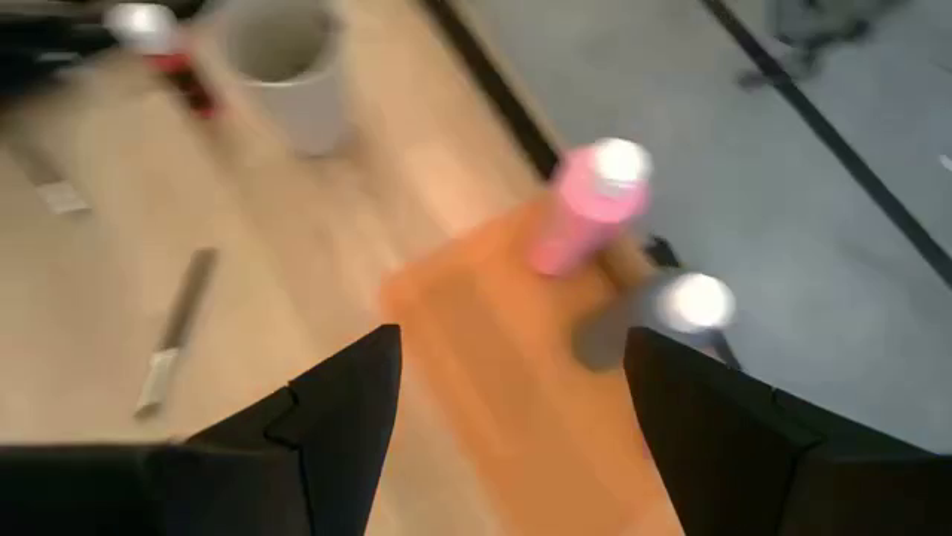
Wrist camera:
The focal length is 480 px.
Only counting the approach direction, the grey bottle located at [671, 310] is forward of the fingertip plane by 5 in.
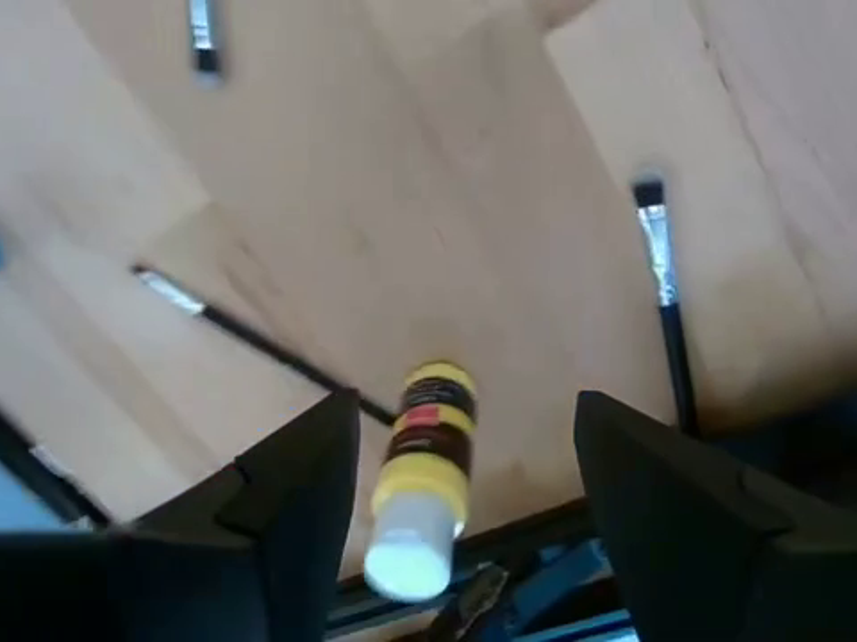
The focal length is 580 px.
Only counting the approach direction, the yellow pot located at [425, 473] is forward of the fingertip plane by 3 in.
